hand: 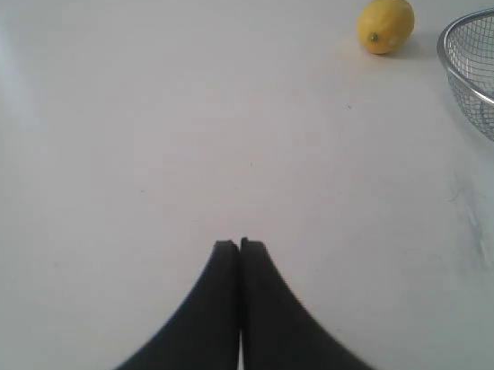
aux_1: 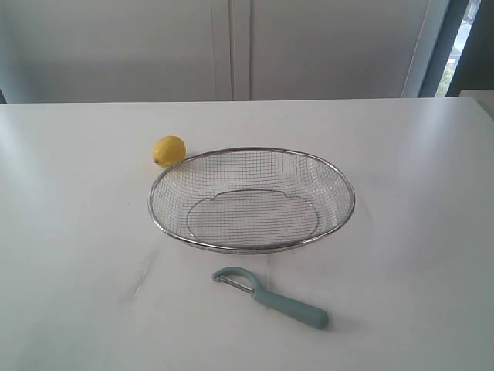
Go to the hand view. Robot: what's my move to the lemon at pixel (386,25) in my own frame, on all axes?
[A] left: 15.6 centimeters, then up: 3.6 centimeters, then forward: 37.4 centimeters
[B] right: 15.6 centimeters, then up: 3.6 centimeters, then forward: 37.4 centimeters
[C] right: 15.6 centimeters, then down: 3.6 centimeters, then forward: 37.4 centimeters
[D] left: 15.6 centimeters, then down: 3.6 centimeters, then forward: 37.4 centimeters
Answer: [B]
